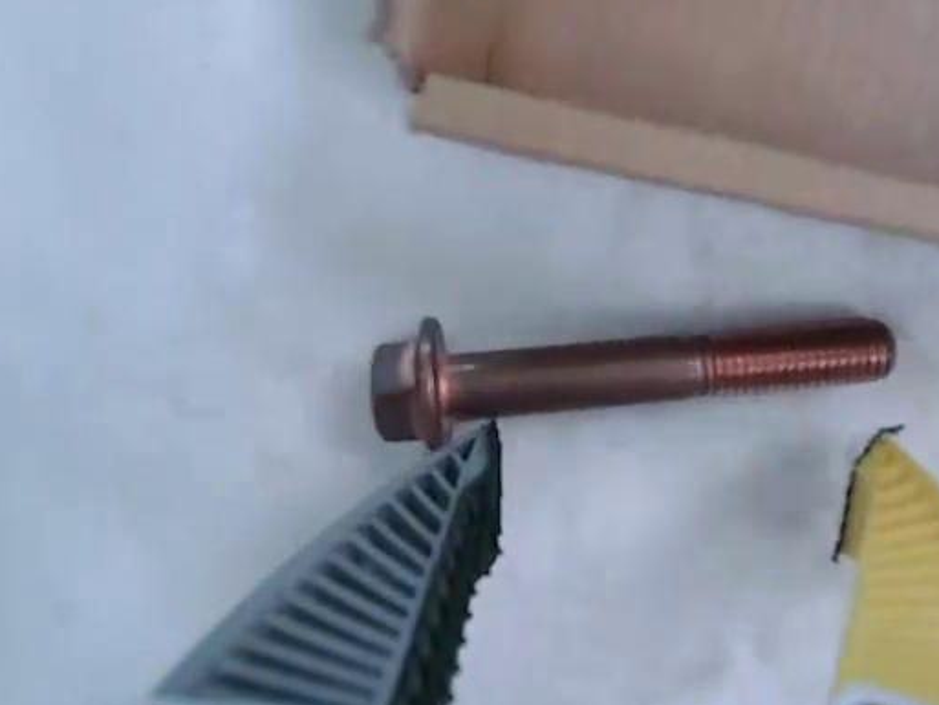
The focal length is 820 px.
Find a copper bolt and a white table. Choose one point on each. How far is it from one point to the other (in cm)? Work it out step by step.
Copper bolt: pixel (630, 376), depth ≈ 15.3 cm
White table: pixel (161, 143), depth ≈ 14.6 cm
Gap in the image plane ≈ 9.3 cm
Depth gap = 15.3 − 14.6 = 0.7 cm
Straight-line distance = √(gap in the image plane² + depth gap²) = √(9.3² + 0.7²) = 9.3 cm
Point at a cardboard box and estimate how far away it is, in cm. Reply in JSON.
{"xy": [749, 178], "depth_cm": 12.8}
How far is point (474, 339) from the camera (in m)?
0.156
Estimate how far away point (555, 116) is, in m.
0.125
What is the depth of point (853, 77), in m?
0.163
